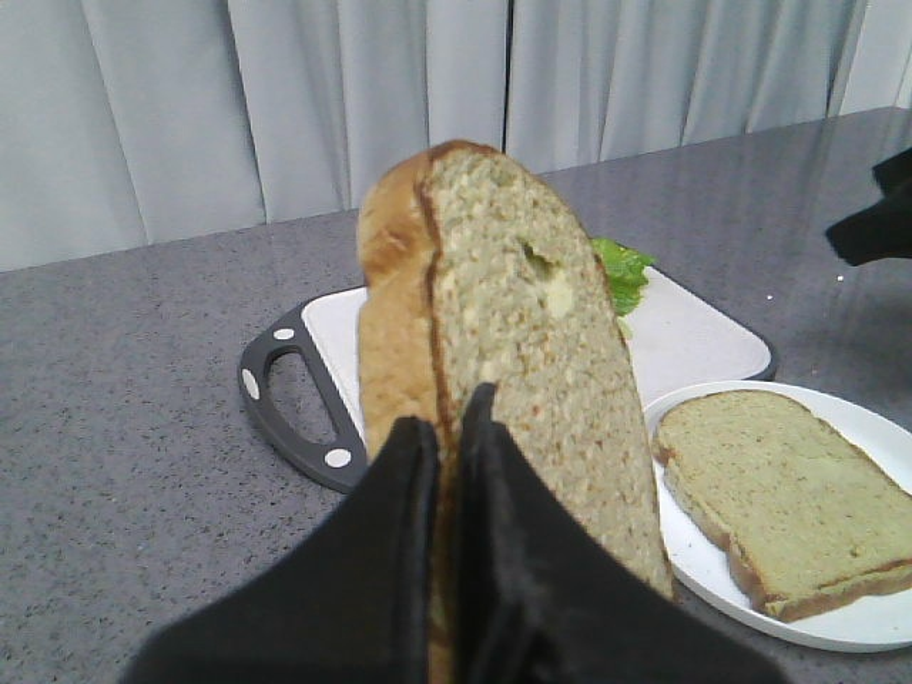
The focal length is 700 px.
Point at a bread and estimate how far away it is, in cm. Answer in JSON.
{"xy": [808, 520], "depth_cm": 34.9}
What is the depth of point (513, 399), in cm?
14.1
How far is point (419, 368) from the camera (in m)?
0.12
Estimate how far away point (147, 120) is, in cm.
63.6
